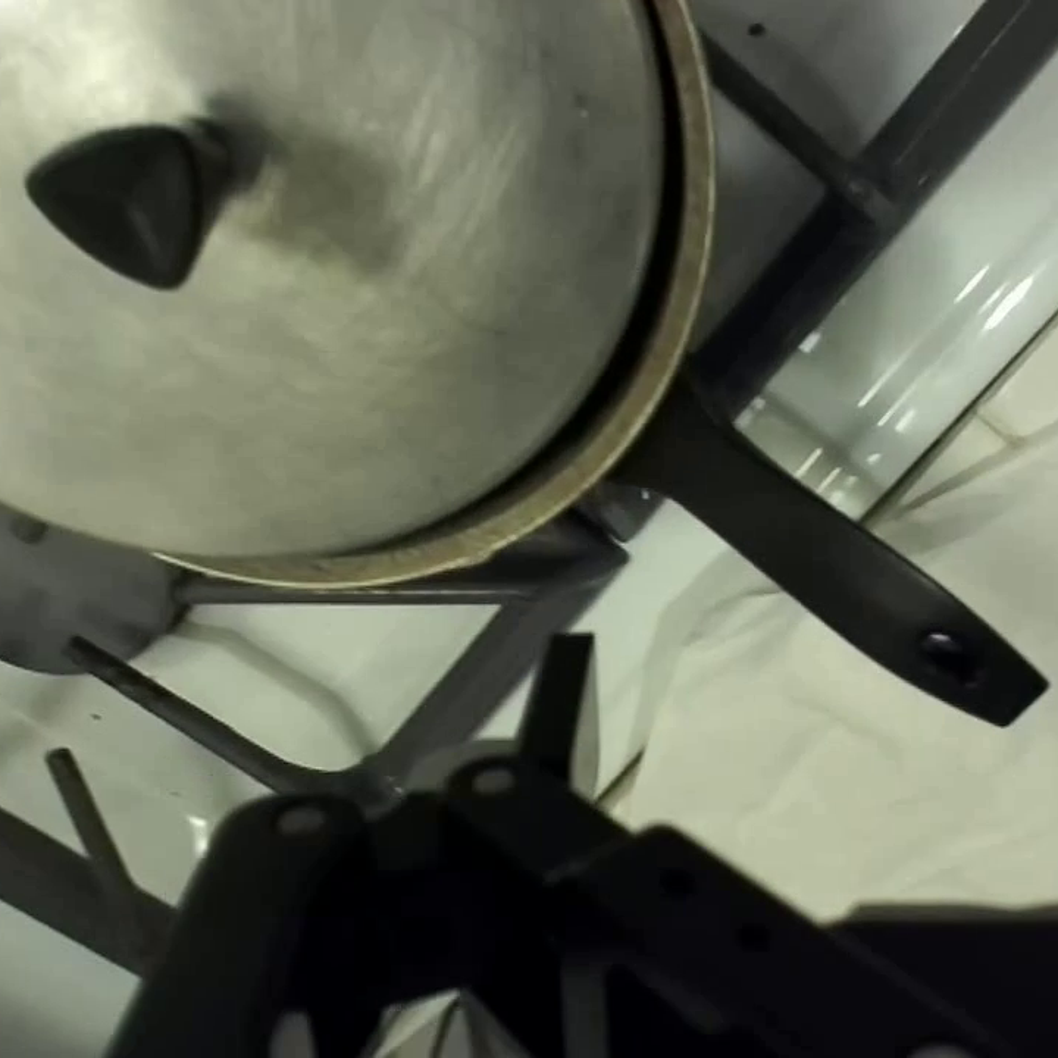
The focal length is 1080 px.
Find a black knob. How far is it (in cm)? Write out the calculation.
Location: (132, 199)
Edges: (92, 257), (157, 127)
Apparent span = sqrt((157 - 92)**2 + (257 - 127)**2) = 145 px
Real span ~ 1.9 cm
Depth = focal length * real span / apparent span = 1080 * 1.9 / 145 = 14.2 cm
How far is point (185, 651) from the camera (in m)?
0.357
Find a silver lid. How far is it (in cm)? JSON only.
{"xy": [376, 337], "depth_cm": 18.5}
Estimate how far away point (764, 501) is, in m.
0.221
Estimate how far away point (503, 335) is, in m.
0.188
